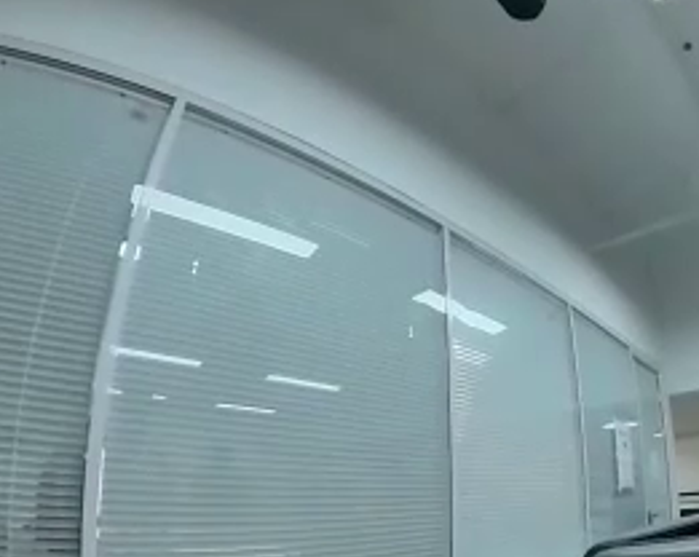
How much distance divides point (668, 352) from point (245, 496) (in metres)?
4.321

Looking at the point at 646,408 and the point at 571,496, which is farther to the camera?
the point at 646,408

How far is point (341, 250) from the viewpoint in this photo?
145.5 centimetres

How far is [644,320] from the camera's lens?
10.945 feet

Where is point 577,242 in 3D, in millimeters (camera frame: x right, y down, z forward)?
(1678, -349, 2833)

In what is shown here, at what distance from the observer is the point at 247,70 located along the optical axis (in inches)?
60.64

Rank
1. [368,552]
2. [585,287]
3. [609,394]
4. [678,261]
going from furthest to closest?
[678,261]
[585,287]
[609,394]
[368,552]

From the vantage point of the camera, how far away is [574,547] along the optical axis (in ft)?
5.308

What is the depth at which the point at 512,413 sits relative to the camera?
5.520 ft

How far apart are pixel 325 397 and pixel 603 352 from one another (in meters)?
2.327

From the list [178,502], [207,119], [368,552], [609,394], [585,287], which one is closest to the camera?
[178,502]

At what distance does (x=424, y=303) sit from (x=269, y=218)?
67.5cm

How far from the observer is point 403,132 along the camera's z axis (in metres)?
1.966

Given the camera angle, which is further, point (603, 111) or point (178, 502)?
point (603, 111)

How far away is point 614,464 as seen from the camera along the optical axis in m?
2.154

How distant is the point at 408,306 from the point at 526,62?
191.1cm

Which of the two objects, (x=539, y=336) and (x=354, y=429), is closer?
(x=354, y=429)

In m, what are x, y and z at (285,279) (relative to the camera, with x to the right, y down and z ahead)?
(-0.197, 0.001, 1.273)

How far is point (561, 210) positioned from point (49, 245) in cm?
299.1

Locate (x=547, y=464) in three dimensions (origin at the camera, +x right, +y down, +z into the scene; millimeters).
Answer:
(997, 893, 1710)

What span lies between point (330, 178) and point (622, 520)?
2.776 metres

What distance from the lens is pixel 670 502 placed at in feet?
8.801

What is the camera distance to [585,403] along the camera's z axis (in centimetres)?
214.5
